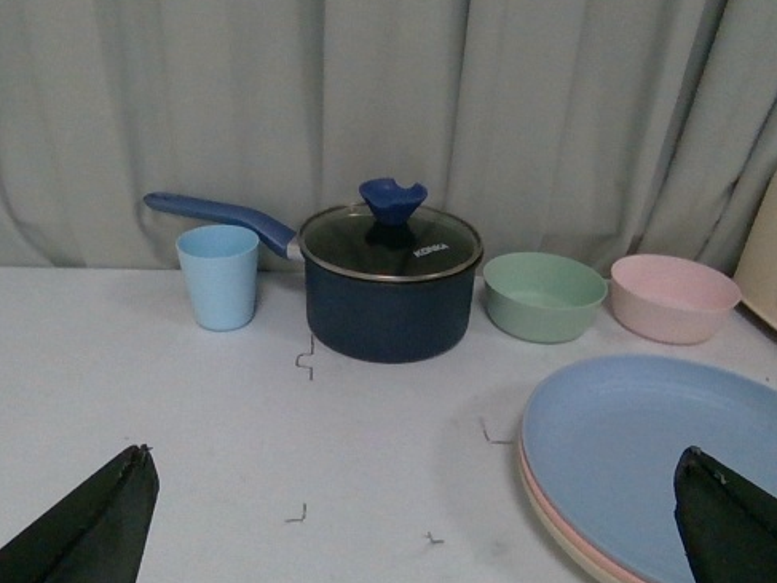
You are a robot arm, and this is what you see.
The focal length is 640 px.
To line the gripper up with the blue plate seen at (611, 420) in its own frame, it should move 19.8cm to the right and 24.4cm down.
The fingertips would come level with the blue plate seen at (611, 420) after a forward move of 30.7cm.
